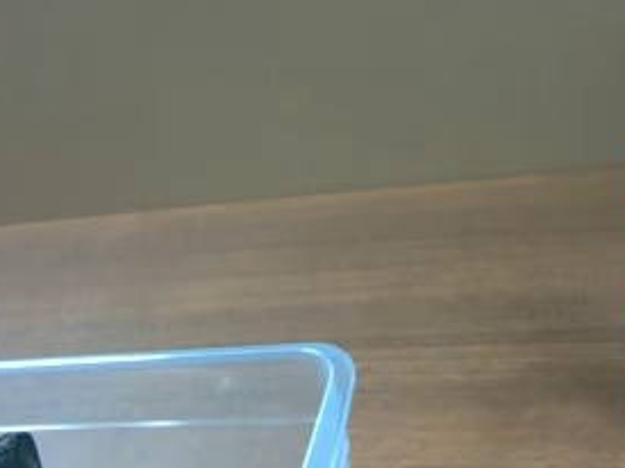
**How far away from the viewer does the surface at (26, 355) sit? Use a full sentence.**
From the viewpoint of this photo, the surface at (26, 355) is 21.0 inches away.

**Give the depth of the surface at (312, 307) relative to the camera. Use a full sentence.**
The camera depth at the surface at (312, 307) is 19.9 inches.

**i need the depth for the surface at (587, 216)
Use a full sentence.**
Judging by eye, the surface at (587, 216) is 20.7 inches from the camera.

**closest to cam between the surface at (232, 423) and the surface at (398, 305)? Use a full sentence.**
Between the surface at (398, 305) and the surface at (232, 423), the nearer to the camera turns out to be the surface at (232, 423).

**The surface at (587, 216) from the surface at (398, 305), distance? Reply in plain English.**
Straight-line distance, the surface at (587, 216) to the surface at (398, 305): 6.4 inches.

